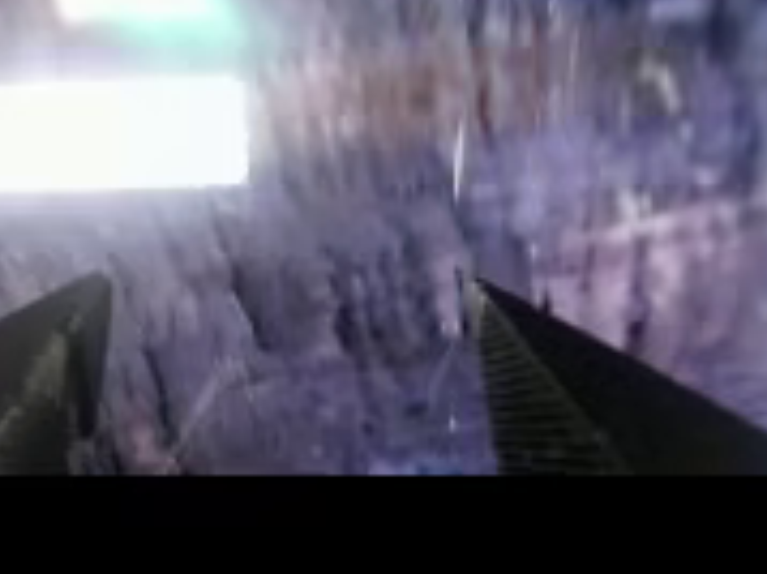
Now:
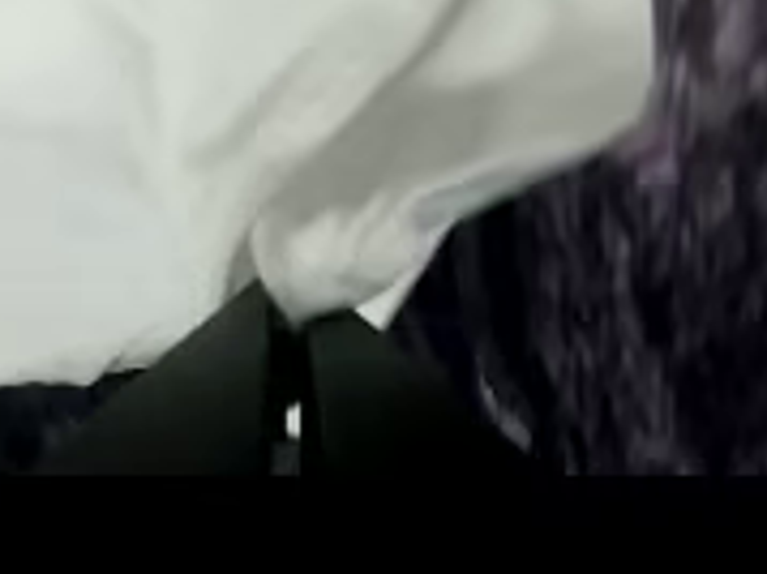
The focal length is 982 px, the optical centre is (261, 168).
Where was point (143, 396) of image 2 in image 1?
on the gripper
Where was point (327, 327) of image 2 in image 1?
on the gripper
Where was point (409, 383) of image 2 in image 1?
on the gripper
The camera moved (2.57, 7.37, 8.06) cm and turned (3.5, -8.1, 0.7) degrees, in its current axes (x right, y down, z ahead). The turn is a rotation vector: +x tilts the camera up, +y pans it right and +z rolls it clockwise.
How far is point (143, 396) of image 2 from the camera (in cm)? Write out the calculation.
Match in image 1: it moves with the camera, so can't triangulate
Estimated depth ~ 11.6 cm
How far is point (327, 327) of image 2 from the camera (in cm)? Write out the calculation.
Match in image 1: it moves with the camera, so can't triangulate
Estimated depth ~ 13.9 cm
